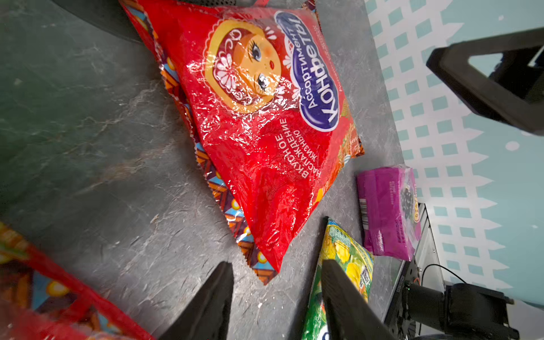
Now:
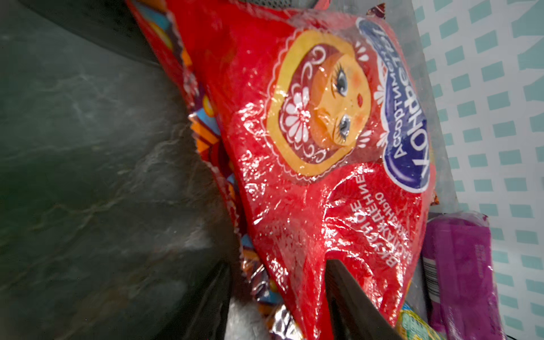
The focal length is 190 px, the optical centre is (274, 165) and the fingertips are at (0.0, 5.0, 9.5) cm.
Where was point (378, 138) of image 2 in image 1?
[292, 92]
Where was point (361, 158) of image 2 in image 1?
[281, 106]
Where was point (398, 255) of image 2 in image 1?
[309, 170]
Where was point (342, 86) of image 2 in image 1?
[257, 55]
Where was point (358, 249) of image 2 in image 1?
[281, 165]
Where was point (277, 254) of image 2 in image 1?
[221, 158]
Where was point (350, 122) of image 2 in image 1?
[266, 79]
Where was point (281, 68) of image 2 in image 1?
[210, 41]
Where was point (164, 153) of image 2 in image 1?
[146, 97]
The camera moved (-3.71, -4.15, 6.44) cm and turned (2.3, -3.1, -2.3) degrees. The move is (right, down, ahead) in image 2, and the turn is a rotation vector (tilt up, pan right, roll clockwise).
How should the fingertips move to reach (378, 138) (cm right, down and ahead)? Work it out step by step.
Same point in image 1: (292, 92)
Lens distortion: small
With the camera's turn undone = (292, 92) rotated by (-2.3, 3.1, 2.3) degrees = (305, 101)
Shift in x = 305 - 378 = -73 px
Pixels from centre = 305 - 274 = 31 px
Depth = (focal length * move right - pixels from centre * move ahead) / shift = (190 * (-3.71) - 31 * 6.44) / (-73) = (-704.9 - 199.64) / (-73) = -904.54 / (-73) = 12.4 cm
Right of the camera ~ 6.8 cm
Down from the camera ~ -1.6 cm
From the fingertips = (right, down, depth) - fingertips = (6.8, -1.6, 12.4) - (0.0, 5.0, 9.5) = (6.8, -6.6, 2.9) cm
If I closed now, would that point be between the fingertips? no
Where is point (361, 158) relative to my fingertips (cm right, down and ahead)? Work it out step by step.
Same point in image 1: (281, 106)
Lens distortion: small
With the camera's turn undone = (281, 106) rotated by (-2.3, 3.1, 2.3) degrees = (293, 115)
Shift in x = 293 - 361 = -68 px
Pixels from centre = 293 - 274 = 19 px
Depth = (focal length * move right - pixels from centre * move ahead) / shift = (190 * (-3.71) - 19 * 6.44) / (-68) = (-704.9 - 122.36) / (-68) = -827.26 / (-68) = 12.2 cm
Right of the camera = (x - centre x) * depth / focal length = (361 - 274) * 12.2 / 190 = 5.6 cm
Down from the camera = (y - centre y) * depth / focal length = (158 - 165) * 12.2 / 190 = -0.4 cm
From the fingertips = (right, down, depth) - fingertips = (5.6, -0.4, 12.2) - (0.0, 5.0, 9.5) = (5.6, -5.4, 2.7) cm
If I closed now, would that point be between the fingertips? no
